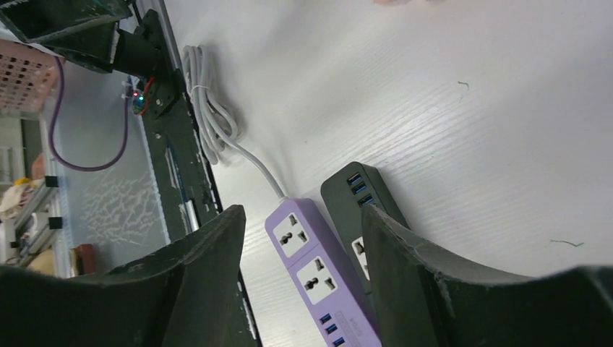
- At what distance from the camera does pixel (383, 73) appear? Give it in inches. Answer in JSON.
- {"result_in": 11.5}
- What's the camera's distance to pixel (447, 103)? Give it in inches. Answer in JSON.
- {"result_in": 10.2}
- Which is nearer to us in this shot, pixel (468, 204) or pixel (221, 161)? Answer in JSON.
- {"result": "pixel (468, 204)"}
- Camera-to-pixel (509, 51) range? Give it in inches. Answer in JSON.
- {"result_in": 9.3}
- Is pixel (535, 179) nearer than 4 in to the camera or not? Answer in JSON.
- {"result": false}
- For this image, determine the depth of pixel (528, 98). Give it in inches. Answer in JSON.
- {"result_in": 8.9}
- How far is pixel (383, 73) to pixel (447, 103)? Give it in inches. Answer in JSON.
- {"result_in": 2.6}
